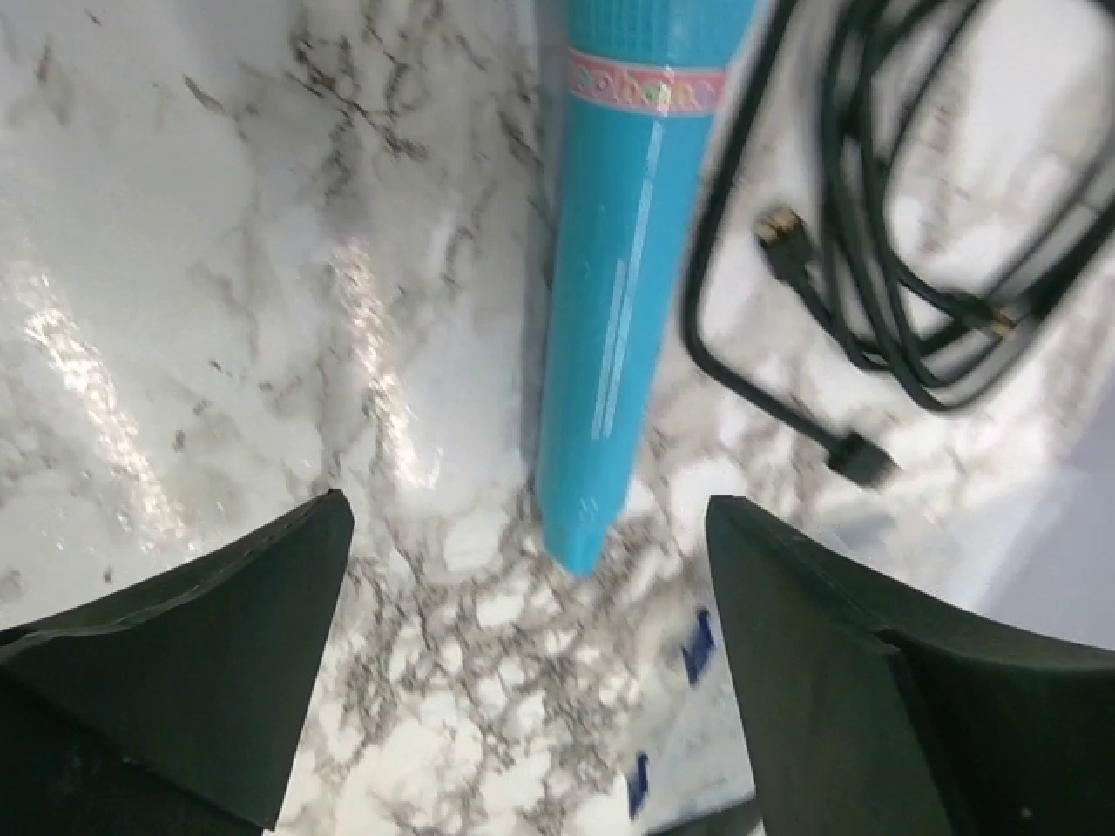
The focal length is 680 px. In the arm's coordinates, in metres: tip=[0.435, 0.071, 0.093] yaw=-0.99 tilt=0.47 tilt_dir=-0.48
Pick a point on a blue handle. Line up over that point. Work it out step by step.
Blue handle: pixel (648, 60)
Where the gripper would land: (440, 350)
Gap right in the picture ≈ 0.043 m
Gap up in the picture ≈ 0.080 m
Picture right, in the arm's axes = (cos(yaw), sin(yaw)) = (cos(-0.99), sin(-0.99)) = (0.549, -0.836)
Picture up, in the arm's axes = (-sin(yaw), cos(yaw)) = (0.836, 0.549)
Move = gap right * picture right + gap up * picture up = 0.043 * (0.549, -0.836) + 0.080 * (0.836, 0.549) = (0.090, 0.008) m
New position = tip + move = (0.435, 0.071) + (0.090, 0.008) = (0.525, 0.079) m
Length of the move = sqrt(0.090^2 + 0.008^2) = 0.090 m
Lined up before moving (within 0.02 m)? 0.090 >= 0.02, so no
